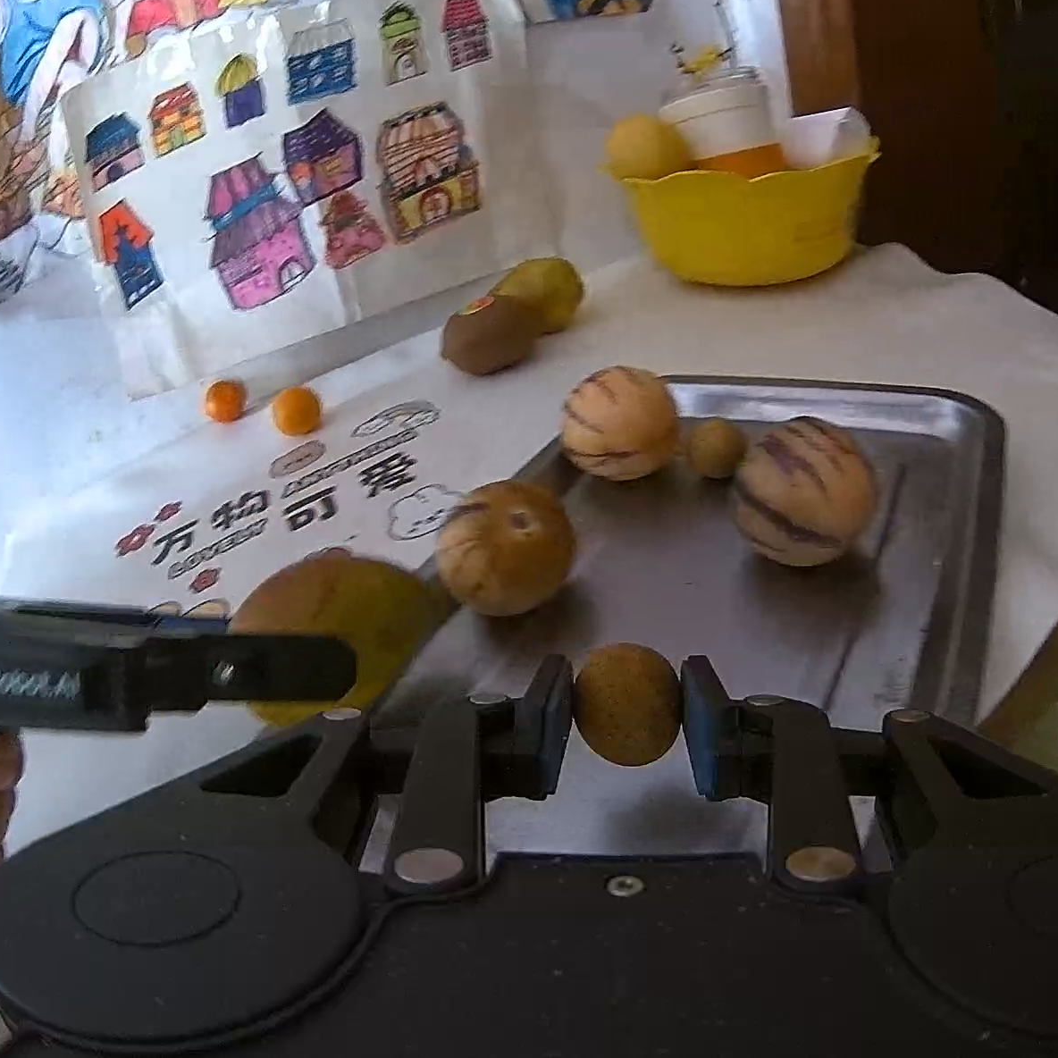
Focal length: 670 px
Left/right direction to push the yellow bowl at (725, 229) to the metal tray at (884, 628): right.
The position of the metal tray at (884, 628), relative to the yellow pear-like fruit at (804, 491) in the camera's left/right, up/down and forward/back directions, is 27 mm right, 44 mm down and 2 mm back.
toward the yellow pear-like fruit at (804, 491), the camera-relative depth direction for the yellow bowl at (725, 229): closer
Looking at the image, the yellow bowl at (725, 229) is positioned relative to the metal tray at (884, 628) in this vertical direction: up.
